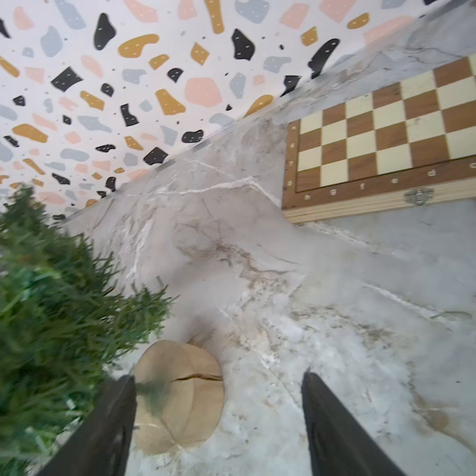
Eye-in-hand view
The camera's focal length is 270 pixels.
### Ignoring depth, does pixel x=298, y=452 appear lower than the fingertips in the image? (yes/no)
yes

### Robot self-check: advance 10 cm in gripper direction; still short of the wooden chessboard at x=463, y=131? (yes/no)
yes

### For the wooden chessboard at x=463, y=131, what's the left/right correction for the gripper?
right: 7.8 in

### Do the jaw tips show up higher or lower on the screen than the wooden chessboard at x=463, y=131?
lower

